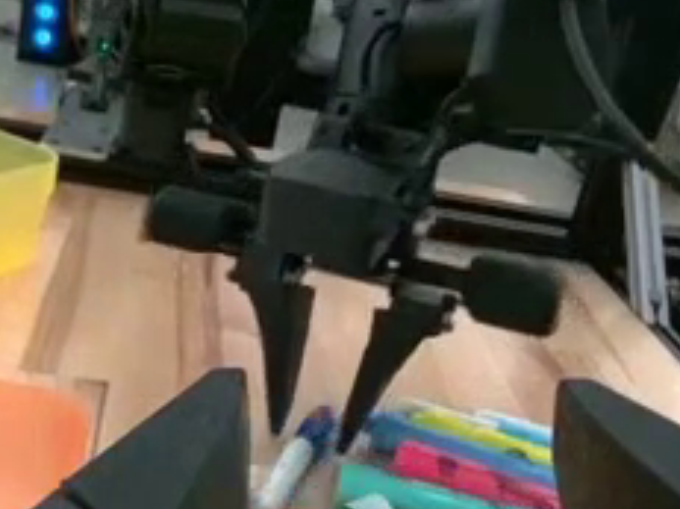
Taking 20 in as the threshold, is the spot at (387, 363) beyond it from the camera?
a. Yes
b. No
b
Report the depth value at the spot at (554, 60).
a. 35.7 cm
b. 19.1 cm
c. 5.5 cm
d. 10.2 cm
a
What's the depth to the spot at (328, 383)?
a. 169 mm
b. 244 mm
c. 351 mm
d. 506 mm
d
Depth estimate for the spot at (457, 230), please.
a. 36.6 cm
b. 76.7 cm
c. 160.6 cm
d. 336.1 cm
b
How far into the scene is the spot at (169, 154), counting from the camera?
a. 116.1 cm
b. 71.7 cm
b
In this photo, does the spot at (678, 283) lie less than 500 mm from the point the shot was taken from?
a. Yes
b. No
b
